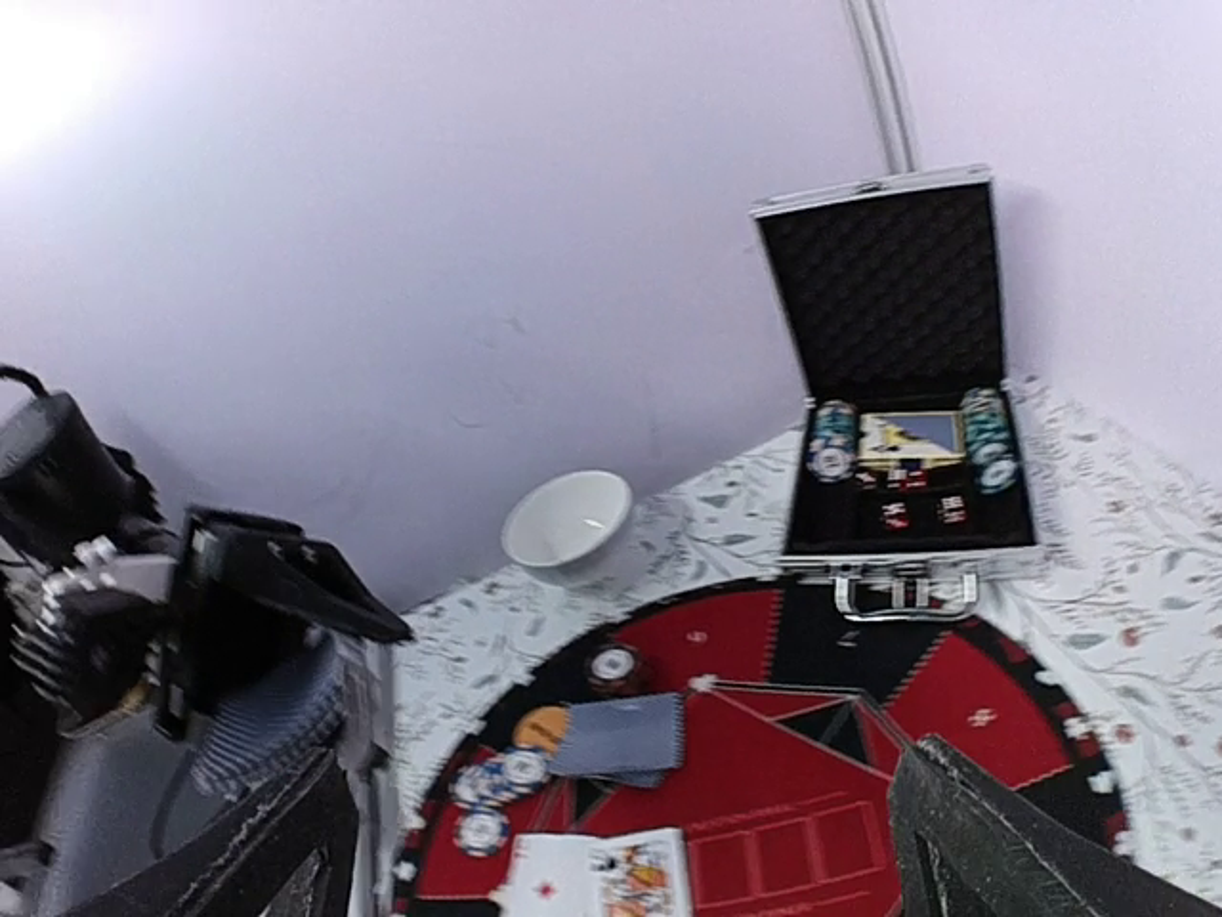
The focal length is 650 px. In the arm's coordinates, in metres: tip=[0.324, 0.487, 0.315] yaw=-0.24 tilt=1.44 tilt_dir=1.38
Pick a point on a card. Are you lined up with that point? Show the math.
Card: pixel (638, 870)
Going straight down, the gripper lands: below the picture
Gap right in the picture ~ -0.097 m
Gap up in the picture ~ 0.101 m
Picture right, in the arm's axes = (cos(yaw), sin(yaw)) = (cos(-0.24), sin(-0.24)) = (0.971, -0.238)
Picture up, in the arm's axes = (-sin(yaw), cos(yaw)) = (0.238, 0.971)
Move = gap right * picture right + gap up * picture up = -0.097 * (0.971, -0.238) + 0.101 * (0.238, 0.971) = (-0.070, 0.121) m
New position = tip + move = (0.324, 0.487) + (-0.070, 0.121) = (0.254, 0.608) m
Length of the move = sqrt((-0.070)**2 + 0.121**2) = 0.140 m
Lined up (within 0.02 m)? 0.140 >= 0.02, so no
